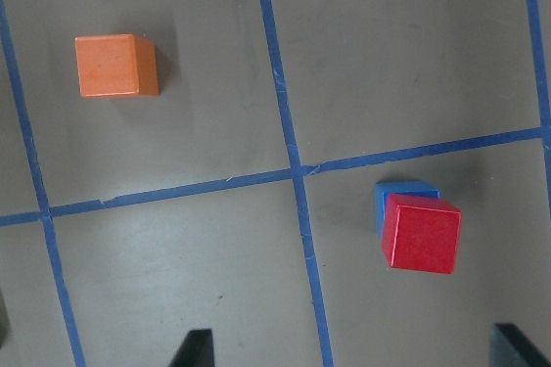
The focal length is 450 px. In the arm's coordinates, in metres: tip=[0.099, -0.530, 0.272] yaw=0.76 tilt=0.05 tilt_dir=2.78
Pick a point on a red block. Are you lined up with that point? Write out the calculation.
Red block: at (423, 226)
Going straight down, the gripper lands at: (334, 217)
Offset right in the picture ~ 0.065 m
Offset up in the picture ~ 0.007 m
Picture right, in the arm's axes = (cos(yaw), sin(yaw)) = (cos(0.76), sin(0.76)) = (0.725, 0.689)
Picture up, in the arm's axes = (-sin(yaw), cos(yaw)) = (-0.689, 0.725)
Move = offset right * picture right + offset up * picture up = 0.065 * (0.725, 0.689) + 0.007 * (-0.689, 0.725) = (0.042, 0.050) m
New position = tip + move = (0.099, -0.530) + (0.042, 0.050) = (0.141, -0.480) m
Length of the move = sqrt(0.042**2 + 0.050**2) = 0.065 m
Lined up (within 0.02 m)? 0.065 >= 0.02, so no
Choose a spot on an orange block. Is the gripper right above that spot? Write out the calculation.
Orange block: at (115, 64)
Going straight down, the gripper lands at: (334, 217)
Offset right in the picture ~ -0.178 m
Offset up in the picture ~ 0.139 m
Picture right, in the arm's axes = (cos(yaw), sin(yaw)) = (cos(0.76), sin(0.76)) = (0.725, 0.689)
Picture up, in the arm's axes = (-sin(yaw), cos(yaw)) = (-0.689, 0.725)
Move = offset right * picture right + offset up * picture up = -0.178 * (0.725, 0.689) + 0.139 * (-0.689, 0.725) = (-0.225, -0.022) m
New position = tip + move = (0.099, -0.530) + (-0.225, -0.022) = (-0.126, -0.552) m
Length of the move = sqrt((-0.225)**2 + (-0.022)**2) = 0.226 m
Lined up (within 0.02 m)? 0.226 >= 0.02, so no
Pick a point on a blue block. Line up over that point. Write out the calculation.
Blue block: at (421, 189)
Going straight down, the gripper lands at: (334, 217)
Offset right in the picture ~ 0.075 m
Offset up in the picture ~ 0.029 m
Picture right, in the arm's axes = (cos(yaw), sin(yaw)) = (cos(0.76), sin(0.76)) = (0.725, 0.689)
Picture up, in the arm's axes = (-sin(yaw), cos(yaw)) = (-0.689, 0.725)
Move = offset right * picture right + offset up * picture up = 0.075 * (0.725, 0.689) + 0.029 * (-0.689, 0.725) = (0.034, 0.073) m
New position = tip + move = (0.099, -0.530) + (0.034, 0.073) = (0.133, -0.457) m
Length of the move = sqrt(0.034**2 + 0.073**2) = 0.081 m
Lined up before the move (within 0.02 m)? 0.081 >= 0.02, so no
